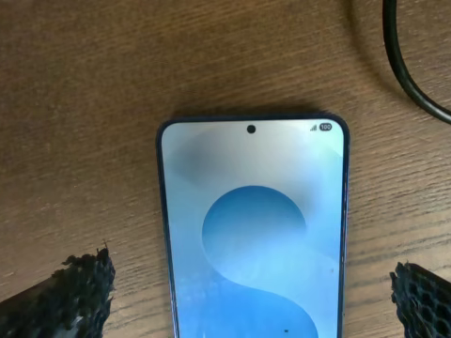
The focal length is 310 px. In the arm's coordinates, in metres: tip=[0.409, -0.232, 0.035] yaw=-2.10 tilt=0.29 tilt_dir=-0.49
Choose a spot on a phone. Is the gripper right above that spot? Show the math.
Phone: pixel (253, 170)
Going straight down, the gripper lands at: (257, 233)
Error right in the image ≈ -0.002 m
Error up in the image ≈ 0.028 m
Image right, in the arm's axes = (cos(yaw), sin(yaw)) = (cos(-2.10), sin(-2.10)) = (-0.505, -0.863)
Image up, in the arm's axes = (-sin(yaw), cos(yaw)) = (0.863, -0.505)
Move = error right × image right + error up × image up = -0.002 × (-0.505, -0.863) + 0.028 × (0.863, -0.505) = (0.025, -0.012) m
Target = tip + move = (0.409, -0.232) + (0.025, -0.012) = (0.434, -0.244) m
Distance to move = √(0.025² + (-0.012)²) = 0.028 m
Lined up (within 0.02 m)? 0.028 ≥ 0.02, so no
